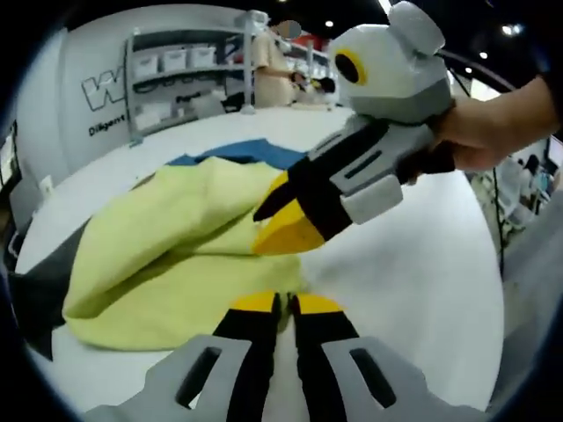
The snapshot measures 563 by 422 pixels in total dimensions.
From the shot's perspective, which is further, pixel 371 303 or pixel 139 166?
pixel 139 166

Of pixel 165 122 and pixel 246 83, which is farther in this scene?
pixel 246 83

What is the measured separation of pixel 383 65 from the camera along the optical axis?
6.6cm

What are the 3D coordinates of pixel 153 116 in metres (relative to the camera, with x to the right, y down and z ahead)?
(-1.361, -0.977, 1.380)

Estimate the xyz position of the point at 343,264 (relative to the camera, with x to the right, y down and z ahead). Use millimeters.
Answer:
(50, 46, 154)

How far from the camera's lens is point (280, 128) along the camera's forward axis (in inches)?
22.92

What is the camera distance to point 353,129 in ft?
0.44

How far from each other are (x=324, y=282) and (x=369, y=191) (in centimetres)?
8.3

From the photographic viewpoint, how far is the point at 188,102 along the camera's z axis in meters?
2.08

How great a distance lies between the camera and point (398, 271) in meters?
0.14

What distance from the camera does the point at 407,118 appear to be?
81 millimetres

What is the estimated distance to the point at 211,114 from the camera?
65.00 inches

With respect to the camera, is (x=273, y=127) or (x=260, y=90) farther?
(x=260, y=90)

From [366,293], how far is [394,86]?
143 mm

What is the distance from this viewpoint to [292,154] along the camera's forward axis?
35.5cm

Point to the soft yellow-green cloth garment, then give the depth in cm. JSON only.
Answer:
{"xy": [176, 255], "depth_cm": 14.5}

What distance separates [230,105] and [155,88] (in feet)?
3.69

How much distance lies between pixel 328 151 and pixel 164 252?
17.1cm
